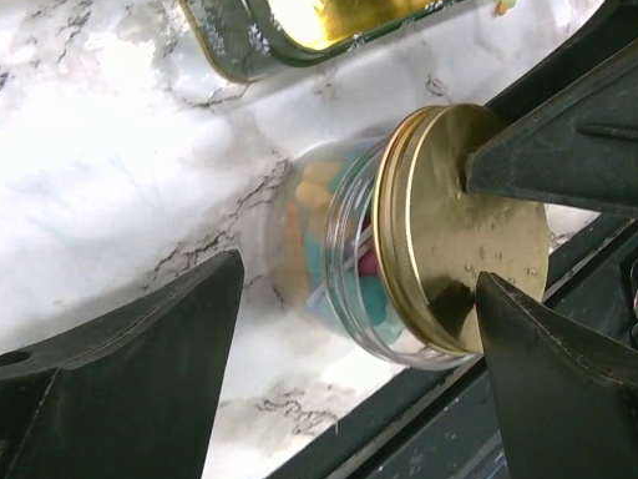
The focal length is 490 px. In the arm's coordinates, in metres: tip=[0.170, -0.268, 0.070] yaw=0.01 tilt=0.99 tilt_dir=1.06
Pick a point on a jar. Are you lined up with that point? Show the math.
Jar: pixel (386, 245)
Going straight down, the gripper lands at: (347, 282)
Gap right in the picture ≈ 0.003 m
Gap up in the picture ≈ 0.013 m
Picture right, in the arm's axes = (cos(yaw), sin(yaw)) = (cos(0.01), sin(0.01)) = (1.000, 0.010)
Picture up, in the arm's axes = (-sin(yaw), cos(yaw)) = (-0.010, 1.000)
Move = gap right × picture right + gap up × picture up = 0.003 × (1.000, 0.010) + 0.013 × (-0.010, 1.000) = (0.003, 0.013) m
New position = tip + move = (0.170, -0.268) + (0.003, 0.013) = (0.173, -0.255) m
Distance to move = √(0.003² + 0.013²) = 0.013 m
Lined up (within 0.02 m)? 0.013 < 0.02, so yes
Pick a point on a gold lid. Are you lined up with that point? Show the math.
Gold lid: pixel (439, 235)
Going straight down, the gripper lands at: (347, 282)
Gap right in the picture ≈ 0.019 m
Gap up in the picture ≈ 0.015 m
Picture right, in the arm's axes = (cos(yaw), sin(yaw)) = (cos(0.01), sin(0.01)) = (1.000, 0.010)
Picture up, in the arm's axes = (-sin(yaw), cos(yaw)) = (-0.010, 1.000)
Move = gap right × picture right + gap up × picture up = 0.019 × (1.000, 0.010) + 0.015 × (-0.010, 1.000) = (0.019, 0.015) m
New position = tip + move = (0.170, -0.268) + (0.019, 0.015) = (0.189, -0.253) m
Distance to move = √(0.019² + 0.015²) = 0.024 m
Lined up (within 0.02 m)? 0.024 ≥ 0.02, so no
